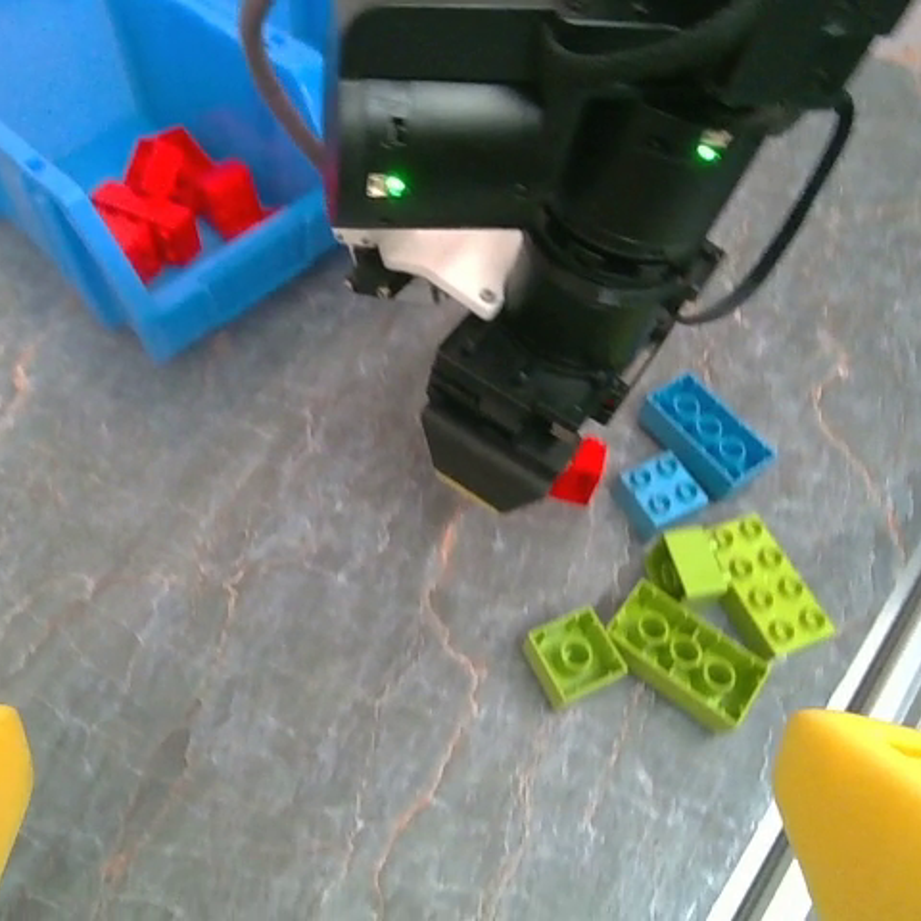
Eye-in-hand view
If this image were split down the middle into two tiles, which tile would lack the longer lime brick seen at x=772, y=609, right or left?
A) left B) right
A
To centre the longer lime brick seen at x=772, y=609, which direction would be productive to pan, left or right?
A) left B) right
B
If the camera swivels sideways, in which direction, left or right, does the square lime green brick seen at x=682, y=565 get centred before it is lost?
A) right B) left
A
Suppose the lens faces south horizontally: is the lime green lego seen at x=674, y=651 more to the west or east of the image centre?
A) east B) west
B
